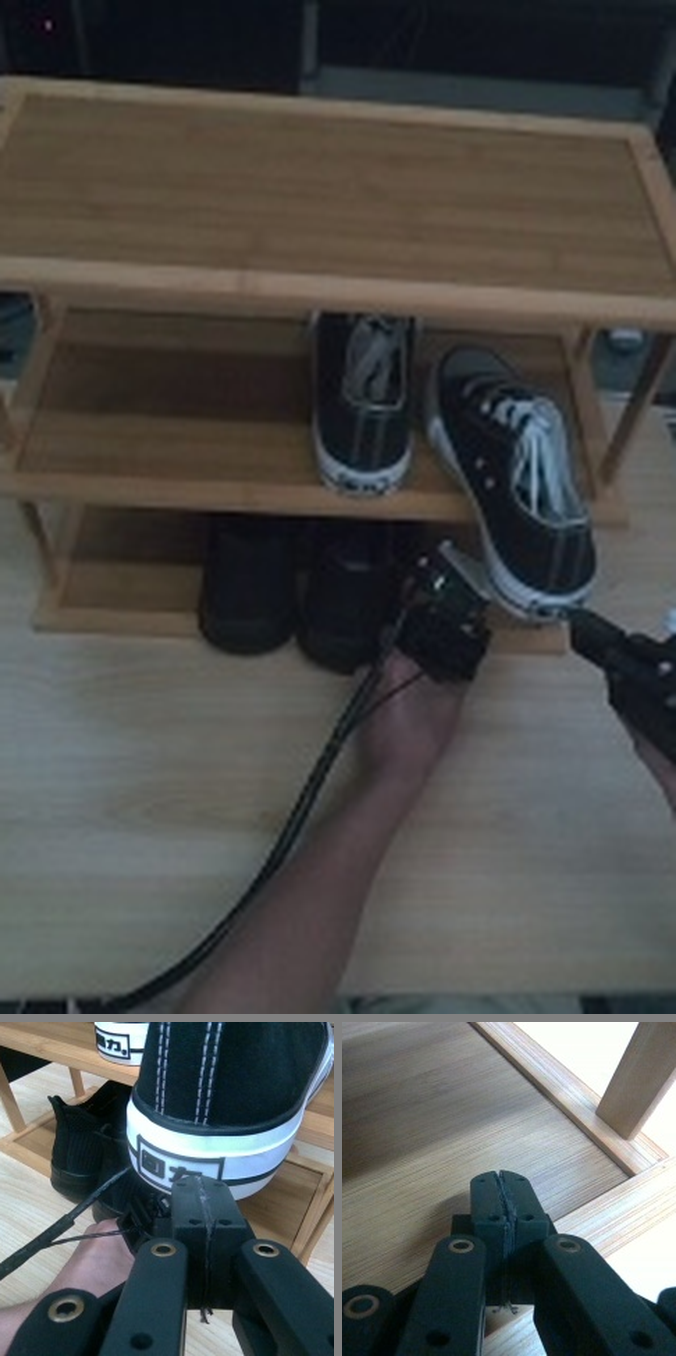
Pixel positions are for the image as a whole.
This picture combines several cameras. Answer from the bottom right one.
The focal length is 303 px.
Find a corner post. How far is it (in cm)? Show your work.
Position in the image: (652, 1069)
Endpoints: (626, 1050), (671, 1082)
Size in the image = sqrt((671 - 626)^2 + (1082 - 1050)^2) = 55 px
Real size: about 2.0 cm
Distance from the camera = focal length * real size / size in the image = 303 * 2.0 / 55 = 11.0 cm
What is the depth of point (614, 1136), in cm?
13.0
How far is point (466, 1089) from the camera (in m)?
0.152
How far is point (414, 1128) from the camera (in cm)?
13.8
